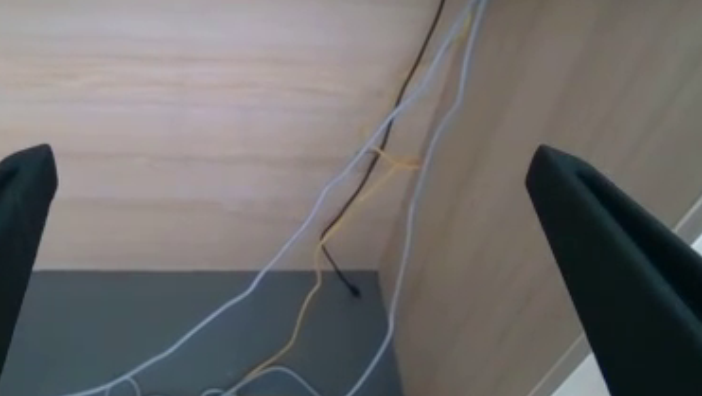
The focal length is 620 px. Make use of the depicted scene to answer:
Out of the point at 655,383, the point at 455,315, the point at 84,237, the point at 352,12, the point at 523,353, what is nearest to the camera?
the point at 655,383

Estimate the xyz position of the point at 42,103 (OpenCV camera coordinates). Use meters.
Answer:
(-0.458, -0.140, 0.884)

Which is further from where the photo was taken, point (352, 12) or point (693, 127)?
point (352, 12)

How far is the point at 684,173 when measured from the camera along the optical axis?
1.846ft

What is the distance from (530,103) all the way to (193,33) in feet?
1.448

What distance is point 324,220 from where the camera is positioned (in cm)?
117.3

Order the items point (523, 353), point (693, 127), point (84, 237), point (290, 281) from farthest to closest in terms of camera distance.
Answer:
point (290, 281) → point (84, 237) → point (523, 353) → point (693, 127)

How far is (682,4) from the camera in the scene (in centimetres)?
56.6

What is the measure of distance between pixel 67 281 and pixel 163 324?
0.210 meters

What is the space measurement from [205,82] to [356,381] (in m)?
0.593

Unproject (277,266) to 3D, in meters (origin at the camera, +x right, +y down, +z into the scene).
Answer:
(-0.148, 0.136, 1.245)

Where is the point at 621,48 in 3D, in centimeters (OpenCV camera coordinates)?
(24.6, -13.8, 63.2)

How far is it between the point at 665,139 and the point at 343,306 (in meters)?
0.755

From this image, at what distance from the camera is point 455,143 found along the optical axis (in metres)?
0.959

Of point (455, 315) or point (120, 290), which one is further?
point (120, 290)

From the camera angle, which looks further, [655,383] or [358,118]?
[358,118]

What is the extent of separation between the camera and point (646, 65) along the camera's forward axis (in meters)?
0.603

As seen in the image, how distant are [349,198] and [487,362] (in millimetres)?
388

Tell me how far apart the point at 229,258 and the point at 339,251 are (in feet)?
0.699

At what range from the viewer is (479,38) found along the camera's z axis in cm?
87.9

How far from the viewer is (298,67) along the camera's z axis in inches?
36.31

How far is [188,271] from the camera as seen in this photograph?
47.86 inches

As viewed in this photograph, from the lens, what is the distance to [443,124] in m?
0.991
